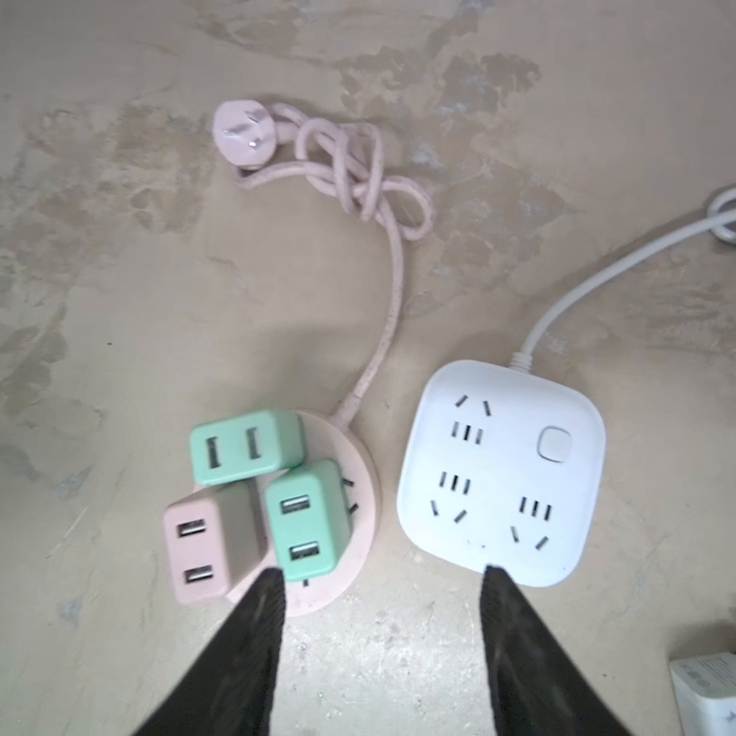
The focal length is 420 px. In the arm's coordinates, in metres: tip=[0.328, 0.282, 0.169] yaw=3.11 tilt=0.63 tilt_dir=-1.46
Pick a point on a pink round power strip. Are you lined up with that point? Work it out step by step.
Pink round power strip: at (366, 509)
Spot straight below the gripper: (402, 505)
Gap right in the picture ≈ -0.019 m
Gap up in the picture ≈ -0.003 m
Picture right, in the arm's axes = (cos(yaw), sin(yaw)) = (cos(3.11), sin(3.11)) = (-1.000, 0.032)
Picture up, in the arm's axes = (-sin(yaw), cos(yaw)) = (-0.032, -1.000)
Move = gap right × picture right + gap up × picture up = -0.019 × (-1.000, 0.032) + (-0.003) × (-0.032, -1.000) = (0.019, 0.002) m
Target = tip + move = (0.328, 0.282) + (0.019, 0.002) = (0.347, 0.284) m
Length of the move = √(0.019² + 0.002²) = 0.019 m
Lined up (within 0.02 m)? 0.019 < 0.02, so yes
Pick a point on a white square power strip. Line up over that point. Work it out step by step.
White square power strip: at (502, 471)
Spot straight below the gripper: (402, 505)
Gap right in the picture ≈ 0.051 m
Gap up in the picture ≈ 0.017 m
Picture right, in the arm's axes = (cos(yaw), sin(yaw)) = (cos(3.11), sin(3.11)) = (-1.000, 0.032)
Picture up, in the arm's axes = (-sin(yaw), cos(yaw)) = (-0.032, -1.000)
Move = gap right × picture right + gap up × picture up = 0.051 × (-1.000, 0.032) + 0.017 × (-0.032, -1.000) = (-0.052, -0.015) m
Target = tip + move = (0.328, 0.282) + (-0.052, -0.015) = (0.276, 0.267) m
Length of the move = √((-0.052)² + (-0.015)²) = 0.054 m
Lined up before moving (within 0.02 m)? 0.054 ≥ 0.02, so no
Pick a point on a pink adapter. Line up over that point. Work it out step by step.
Pink adapter: at (210, 548)
Spot straight below the gripper: (402, 505)
Gap right in the picture ≈ -0.080 m
Gap up in the picture ≈ -0.011 m
Picture right, in the arm's axes = (cos(yaw), sin(yaw)) = (cos(3.11), sin(3.11)) = (-1.000, 0.032)
Picture up, in the arm's axes = (-sin(yaw), cos(yaw)) = (-0.032, -1.000)
Move = gap right × picture right + gap up × picture up = -0.080 × (-1.000, 0.032) + (-0.011) × (-0.032, -1.000) = (0.080, 0.008) m
Target = tip + move = (0.328, 0.282) + (0.080, 0.008) = (0.408, 0.290) m
Length of the move = √(0.080² + 0.008²) = 0.080 m
Lined up before moving (within 0.02 m)? 0.080 ≥ 0.02, so no
